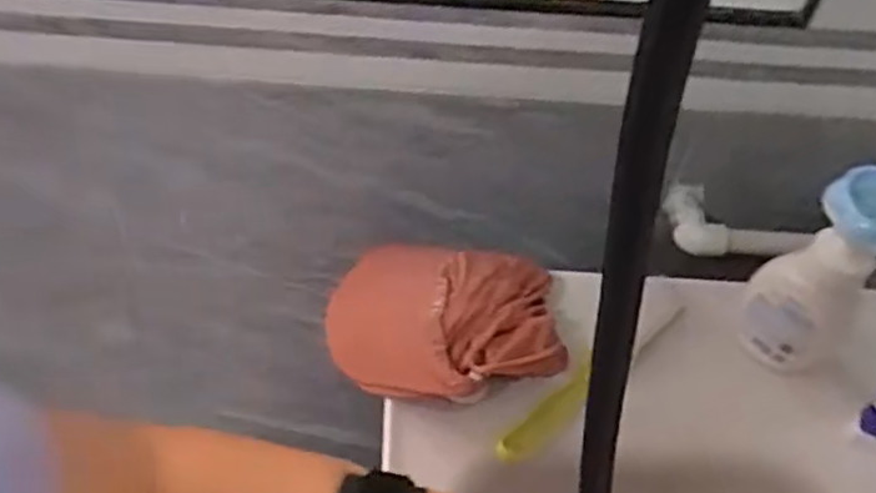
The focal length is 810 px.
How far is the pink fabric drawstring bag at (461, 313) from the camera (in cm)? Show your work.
Opposite edges: (323, 327), (564, 342)
True size ≈ 20.1 cm
Size in the image = √((564 - 323)² + (342 - 327)²) = 241 px
Distance from the camera = focal length × true size / size in the image = 810 × 20.1 / 241 = 67.6 cm
